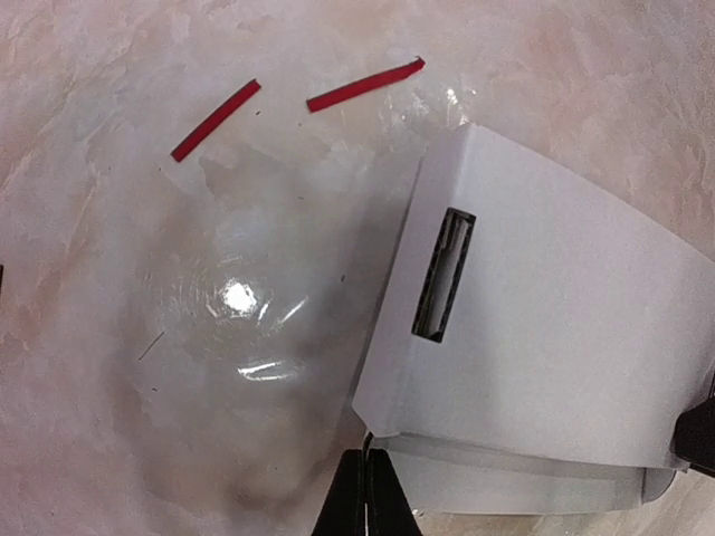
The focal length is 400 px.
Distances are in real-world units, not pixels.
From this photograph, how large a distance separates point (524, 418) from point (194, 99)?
0.133 m

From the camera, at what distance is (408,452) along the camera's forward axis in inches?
4.05

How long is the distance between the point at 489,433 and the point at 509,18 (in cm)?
14.7

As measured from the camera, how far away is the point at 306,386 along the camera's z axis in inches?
4.38

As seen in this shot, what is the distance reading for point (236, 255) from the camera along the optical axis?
0.111m

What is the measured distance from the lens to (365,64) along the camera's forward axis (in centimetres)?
11.8

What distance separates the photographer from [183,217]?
109mm

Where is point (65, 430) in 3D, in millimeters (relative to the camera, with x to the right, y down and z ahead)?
(-100, 55, 101)

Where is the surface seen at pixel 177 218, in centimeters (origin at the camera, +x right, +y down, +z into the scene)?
(-5.4, -1.5, 10.9)

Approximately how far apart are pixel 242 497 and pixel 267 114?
12.1cm

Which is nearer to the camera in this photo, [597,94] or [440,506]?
[440,506]

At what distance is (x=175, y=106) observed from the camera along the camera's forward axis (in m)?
0.110

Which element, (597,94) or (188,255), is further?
(597,94)

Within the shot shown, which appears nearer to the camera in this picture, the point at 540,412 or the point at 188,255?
the point at 540,412

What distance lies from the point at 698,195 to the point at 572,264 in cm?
11.9

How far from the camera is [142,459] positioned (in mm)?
104

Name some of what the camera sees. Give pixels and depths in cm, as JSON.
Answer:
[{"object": "glossy table", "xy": [89, 391], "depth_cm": 10.3}]

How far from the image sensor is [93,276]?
10.5 cm
